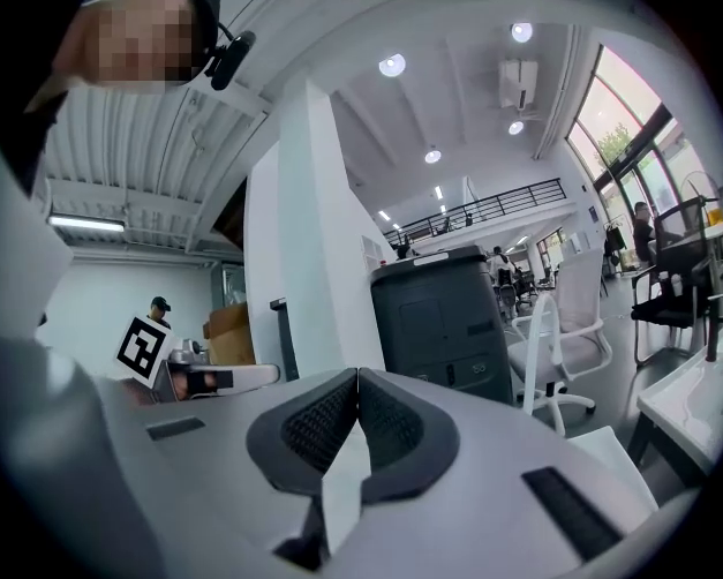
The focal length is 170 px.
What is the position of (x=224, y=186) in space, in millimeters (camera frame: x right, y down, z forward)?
(-1416, -1060, 1357)

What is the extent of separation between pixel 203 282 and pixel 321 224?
12.398 feet

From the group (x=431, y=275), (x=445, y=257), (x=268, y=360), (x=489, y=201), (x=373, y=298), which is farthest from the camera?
(x=489, y=201)

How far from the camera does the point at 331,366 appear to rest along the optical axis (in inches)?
18.21

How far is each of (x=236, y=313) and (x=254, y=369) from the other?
4.129 feet

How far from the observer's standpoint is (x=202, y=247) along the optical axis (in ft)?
7.779

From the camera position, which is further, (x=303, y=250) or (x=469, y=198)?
(x=469, y=198)

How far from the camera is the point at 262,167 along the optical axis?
1.317m

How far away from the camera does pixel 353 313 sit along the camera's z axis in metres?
0.535

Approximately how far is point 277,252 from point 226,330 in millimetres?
721

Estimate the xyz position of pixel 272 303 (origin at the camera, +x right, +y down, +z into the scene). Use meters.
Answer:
(-0.542, 0.089, 0.996)

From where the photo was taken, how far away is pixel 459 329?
598 mm

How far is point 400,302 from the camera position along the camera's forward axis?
2.191 ft

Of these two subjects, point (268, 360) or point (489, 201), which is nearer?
point (268, 360)

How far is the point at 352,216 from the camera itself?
2.220 feet

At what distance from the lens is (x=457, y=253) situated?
1.859 ft

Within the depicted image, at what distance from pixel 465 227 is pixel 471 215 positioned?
0.483 meters

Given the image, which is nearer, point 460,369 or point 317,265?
point 317,265

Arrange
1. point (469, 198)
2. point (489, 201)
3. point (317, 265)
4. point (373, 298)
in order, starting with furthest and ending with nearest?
point (469, 198)
point (489, 201)
point (373, 298)
point (317, 265)

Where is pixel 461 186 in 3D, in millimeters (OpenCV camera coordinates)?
(3368, -3447, 4858)

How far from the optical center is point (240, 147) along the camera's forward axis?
1016 millimetres

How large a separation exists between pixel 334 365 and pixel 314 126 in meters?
0.928

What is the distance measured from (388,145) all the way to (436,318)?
18.699 ft
